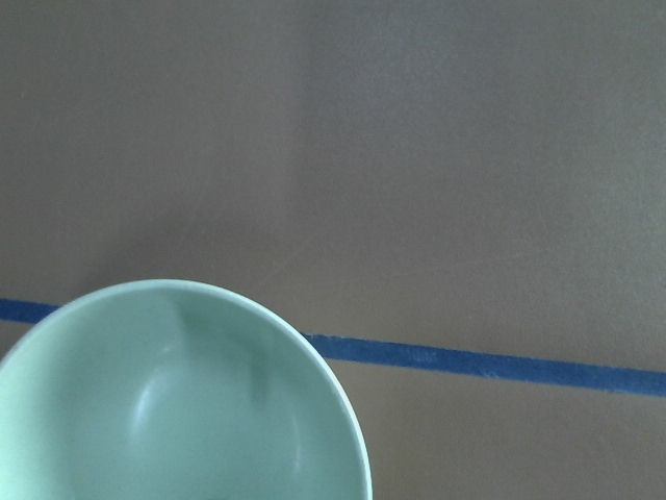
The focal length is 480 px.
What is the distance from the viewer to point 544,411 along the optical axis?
0.652 feet

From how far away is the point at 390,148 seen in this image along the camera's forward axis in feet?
0.696

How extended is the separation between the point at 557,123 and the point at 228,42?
0.497 ft

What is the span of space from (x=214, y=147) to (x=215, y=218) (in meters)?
0.032

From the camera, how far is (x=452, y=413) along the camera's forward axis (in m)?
0.201

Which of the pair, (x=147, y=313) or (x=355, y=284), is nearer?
(x=147, y=313)

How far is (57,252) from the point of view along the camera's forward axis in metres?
0.219

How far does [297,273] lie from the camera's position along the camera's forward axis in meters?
0.210

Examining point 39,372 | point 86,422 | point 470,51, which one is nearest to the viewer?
point 39,372

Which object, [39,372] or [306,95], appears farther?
[306,95]

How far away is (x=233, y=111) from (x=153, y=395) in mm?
128

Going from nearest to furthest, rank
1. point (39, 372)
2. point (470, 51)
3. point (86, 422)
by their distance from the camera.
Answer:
1. point (39, 372)
2. point (86, 422)
3. point (470, 51)

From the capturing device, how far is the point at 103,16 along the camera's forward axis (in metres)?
0.227

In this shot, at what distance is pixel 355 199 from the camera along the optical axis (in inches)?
8.32

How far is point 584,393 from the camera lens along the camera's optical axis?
0.650 ft

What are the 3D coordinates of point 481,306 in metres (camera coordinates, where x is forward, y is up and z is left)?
(0.204, -0.025, -0.062)

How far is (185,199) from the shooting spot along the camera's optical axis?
217 mm

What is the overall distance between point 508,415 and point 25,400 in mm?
184

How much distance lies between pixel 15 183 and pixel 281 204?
12.6 cm

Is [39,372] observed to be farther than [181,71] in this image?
No

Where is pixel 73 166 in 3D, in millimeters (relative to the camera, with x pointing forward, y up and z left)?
(222, 38, 120)

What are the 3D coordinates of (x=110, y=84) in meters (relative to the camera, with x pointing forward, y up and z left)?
(0.224, 0.076, 0.104)

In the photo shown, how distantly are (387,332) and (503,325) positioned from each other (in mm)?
49
